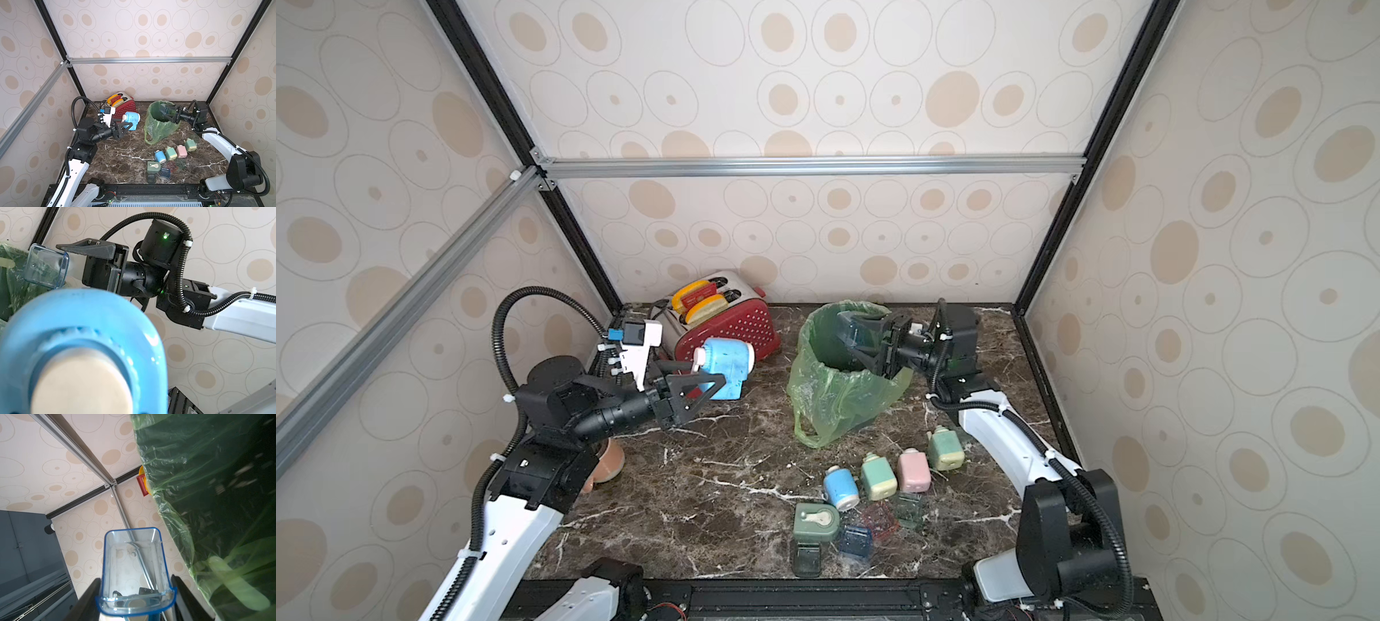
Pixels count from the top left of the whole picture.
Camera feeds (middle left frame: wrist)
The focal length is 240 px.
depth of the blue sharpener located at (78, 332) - 7 cm
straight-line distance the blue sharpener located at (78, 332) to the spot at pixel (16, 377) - 2 cm
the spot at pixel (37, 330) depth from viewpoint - 7 cm
